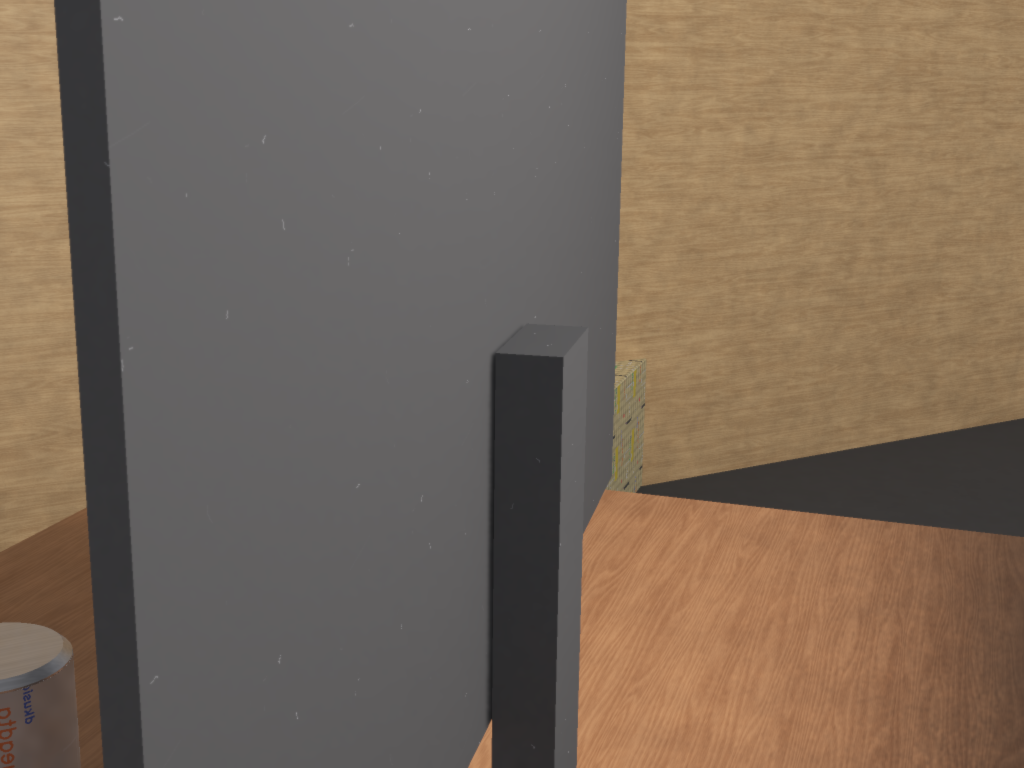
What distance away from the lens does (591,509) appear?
0.78 meters

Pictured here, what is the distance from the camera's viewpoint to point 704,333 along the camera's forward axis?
3.85m

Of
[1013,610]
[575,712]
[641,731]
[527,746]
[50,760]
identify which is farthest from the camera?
[1013,610]

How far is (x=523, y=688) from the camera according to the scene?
0.53 meters

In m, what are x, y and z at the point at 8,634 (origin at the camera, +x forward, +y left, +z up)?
(0.668, 0.241, -0.120)

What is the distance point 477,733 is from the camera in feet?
1.72

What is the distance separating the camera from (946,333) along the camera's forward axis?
4.33m

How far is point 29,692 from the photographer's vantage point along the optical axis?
627 millimetres

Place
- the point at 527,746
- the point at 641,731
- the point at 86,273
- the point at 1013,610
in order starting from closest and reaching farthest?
1. the point at 86,273
2. the point at 527,746
3. the point at 641,731
4. the point at 1013,610

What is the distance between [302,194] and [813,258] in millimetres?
3801

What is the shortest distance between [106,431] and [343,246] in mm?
114

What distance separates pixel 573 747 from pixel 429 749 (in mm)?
147

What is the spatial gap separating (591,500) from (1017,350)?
4067mm

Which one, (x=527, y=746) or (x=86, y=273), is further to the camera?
(x=527, y=746)

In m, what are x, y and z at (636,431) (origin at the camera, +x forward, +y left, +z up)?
(3.724, -0.333, -0.127)

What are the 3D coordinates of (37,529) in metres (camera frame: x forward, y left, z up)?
(3.032, 1.033, -0.317)

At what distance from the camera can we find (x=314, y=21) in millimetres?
310

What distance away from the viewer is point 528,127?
543 mm

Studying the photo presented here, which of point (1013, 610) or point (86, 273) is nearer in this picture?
point (86, 273)

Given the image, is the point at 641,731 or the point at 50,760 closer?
the point at 50,760

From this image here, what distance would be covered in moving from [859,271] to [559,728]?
370.9 cm

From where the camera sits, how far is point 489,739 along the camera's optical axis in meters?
0.80

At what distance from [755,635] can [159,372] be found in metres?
0.75
